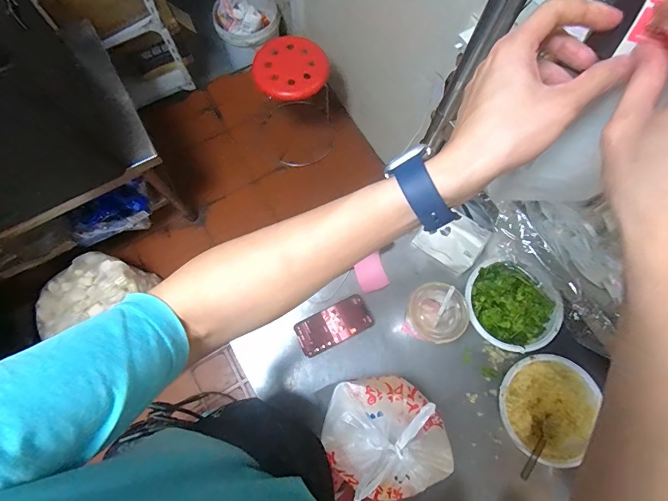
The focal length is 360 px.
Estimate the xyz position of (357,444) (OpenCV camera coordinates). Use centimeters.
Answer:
(3.3, 27.9, 52.4)

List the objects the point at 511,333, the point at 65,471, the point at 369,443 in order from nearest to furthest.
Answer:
1. the point at 65,471
2. the point at 369,443
3. the point at 511,333

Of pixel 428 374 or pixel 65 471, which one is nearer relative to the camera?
pixel 65 471

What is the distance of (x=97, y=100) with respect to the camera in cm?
95.7

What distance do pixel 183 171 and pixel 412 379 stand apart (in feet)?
5.052

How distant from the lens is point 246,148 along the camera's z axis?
69.91 inches

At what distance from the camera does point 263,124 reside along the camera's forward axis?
1.738m

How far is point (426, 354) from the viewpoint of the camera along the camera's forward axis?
0.699 m

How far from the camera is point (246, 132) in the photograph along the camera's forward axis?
1750 mm

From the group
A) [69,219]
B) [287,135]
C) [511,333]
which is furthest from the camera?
[287,135]

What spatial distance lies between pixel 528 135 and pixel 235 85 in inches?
70.23

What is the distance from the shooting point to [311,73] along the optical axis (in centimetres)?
135.9

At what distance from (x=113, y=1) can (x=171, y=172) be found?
0.697 meters

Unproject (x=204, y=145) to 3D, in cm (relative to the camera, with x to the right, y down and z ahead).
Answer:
(-62.8, -50.9, 176.3)

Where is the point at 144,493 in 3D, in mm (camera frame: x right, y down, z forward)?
(-130, 166, 248)

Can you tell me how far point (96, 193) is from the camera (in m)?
1.088

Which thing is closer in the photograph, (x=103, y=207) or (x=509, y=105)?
(x=509, y=105)

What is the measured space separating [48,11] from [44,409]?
5.362ft

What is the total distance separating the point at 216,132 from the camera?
1.758 meters

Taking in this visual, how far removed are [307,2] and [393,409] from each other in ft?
6.143

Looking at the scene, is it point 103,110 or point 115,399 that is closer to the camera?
point 115,399

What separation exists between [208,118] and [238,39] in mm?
472

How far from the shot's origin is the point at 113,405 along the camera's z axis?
0.738 ft
